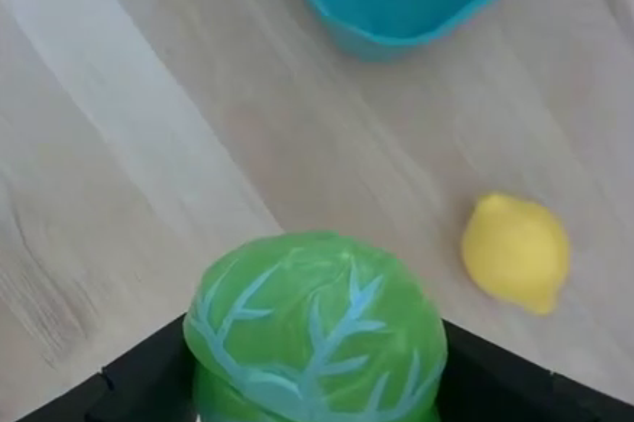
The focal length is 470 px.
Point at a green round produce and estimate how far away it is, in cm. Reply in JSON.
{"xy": [313, 327], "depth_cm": 7.8}
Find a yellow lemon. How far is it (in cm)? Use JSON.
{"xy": [516, 239], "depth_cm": 19.9}
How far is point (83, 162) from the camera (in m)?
0.235
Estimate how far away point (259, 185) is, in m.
0.234
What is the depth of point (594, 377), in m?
0.241
